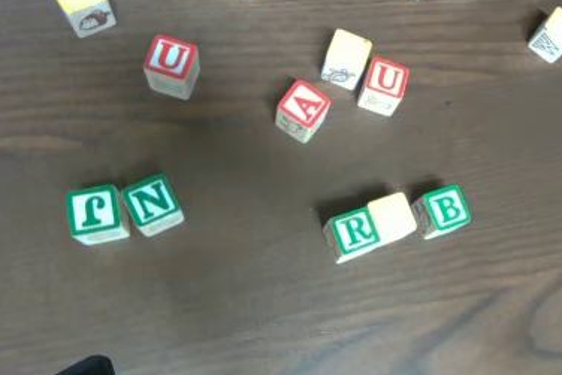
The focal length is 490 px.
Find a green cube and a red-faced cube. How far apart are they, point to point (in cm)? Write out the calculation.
Green cube: pixel (157, 214), depth ≈ 31.5 cm
Red-faced cube: pixel (171, 64), depth ≈ 34.2 cm
Gap across the image ≈ 10.5 cm
Depth gap = 34.2 - 31.5 = 2.7 cm
Total distance = √(gap across the image² + depth gap²) = √(10.5² + 2.7²) = 10.8 cm
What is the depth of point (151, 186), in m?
0.318
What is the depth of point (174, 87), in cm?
35.4
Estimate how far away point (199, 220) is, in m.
0.350
